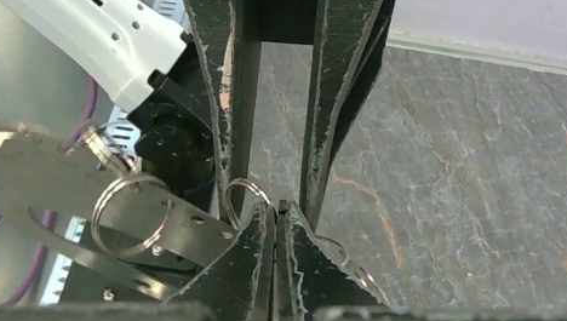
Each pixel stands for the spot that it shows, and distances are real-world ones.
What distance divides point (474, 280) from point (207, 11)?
411mm

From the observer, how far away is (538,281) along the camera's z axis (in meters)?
0.483

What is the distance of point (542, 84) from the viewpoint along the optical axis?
63.5 centimetres

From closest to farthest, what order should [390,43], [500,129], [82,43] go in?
[82,43] → [500,129] → [390,43]

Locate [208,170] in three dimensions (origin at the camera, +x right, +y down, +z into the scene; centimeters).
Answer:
(-6.6, 0.8, 46.4)

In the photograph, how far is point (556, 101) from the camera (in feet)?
2.040

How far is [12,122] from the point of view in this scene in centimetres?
50.5

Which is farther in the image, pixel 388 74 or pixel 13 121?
pixel 388 74

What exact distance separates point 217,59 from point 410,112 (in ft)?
1.513

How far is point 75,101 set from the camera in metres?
0.533

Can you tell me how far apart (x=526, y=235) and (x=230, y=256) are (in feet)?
1.574

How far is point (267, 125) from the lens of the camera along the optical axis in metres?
0.547

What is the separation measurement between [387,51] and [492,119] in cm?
14.6

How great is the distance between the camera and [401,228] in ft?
1.633

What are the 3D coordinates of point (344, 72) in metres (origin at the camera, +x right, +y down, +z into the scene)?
(0.018, -0.025, 0.150)

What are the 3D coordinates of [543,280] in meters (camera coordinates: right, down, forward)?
(0.241, 0.111, 0.485)

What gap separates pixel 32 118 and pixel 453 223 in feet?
1.395

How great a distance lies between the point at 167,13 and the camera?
62.8 cm

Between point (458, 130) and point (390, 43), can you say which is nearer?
point (458, 130)

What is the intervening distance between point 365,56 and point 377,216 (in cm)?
35.7

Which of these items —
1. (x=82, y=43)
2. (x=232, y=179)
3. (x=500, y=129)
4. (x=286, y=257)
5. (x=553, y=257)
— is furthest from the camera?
(x=500, y=129)

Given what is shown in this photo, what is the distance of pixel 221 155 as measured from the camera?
16.0 centimetres

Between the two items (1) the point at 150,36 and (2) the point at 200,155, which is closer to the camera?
(1) the point at 150,36
